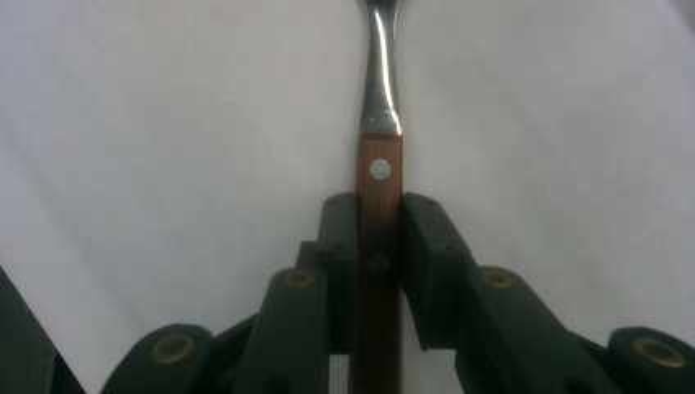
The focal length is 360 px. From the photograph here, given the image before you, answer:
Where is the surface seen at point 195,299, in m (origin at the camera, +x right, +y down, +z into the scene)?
(-0.047, 0.032, 0.111)

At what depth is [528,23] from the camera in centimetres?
11.1

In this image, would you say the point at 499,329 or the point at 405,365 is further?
the point at 405,365

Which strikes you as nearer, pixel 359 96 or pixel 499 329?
pixel 499 329

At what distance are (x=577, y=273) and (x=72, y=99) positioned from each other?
16.8 cm

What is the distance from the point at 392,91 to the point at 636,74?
78 millimetres

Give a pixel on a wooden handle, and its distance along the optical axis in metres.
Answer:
(379,204), 0.089 metres

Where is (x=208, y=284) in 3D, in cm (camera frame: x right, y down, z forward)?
(-4.3, 2.7, 11.1)

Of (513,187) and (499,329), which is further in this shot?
(513,187)

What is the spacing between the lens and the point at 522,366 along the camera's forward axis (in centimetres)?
4.8

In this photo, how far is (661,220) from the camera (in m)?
0.110

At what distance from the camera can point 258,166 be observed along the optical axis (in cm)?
11.1

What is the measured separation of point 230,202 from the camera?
0.111 m

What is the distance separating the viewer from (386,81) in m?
0.104

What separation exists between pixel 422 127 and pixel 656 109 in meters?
0.073

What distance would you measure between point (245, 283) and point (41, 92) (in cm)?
8.8

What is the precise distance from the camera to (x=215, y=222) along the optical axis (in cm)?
11.1

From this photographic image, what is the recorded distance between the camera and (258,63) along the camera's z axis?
0.111 metres
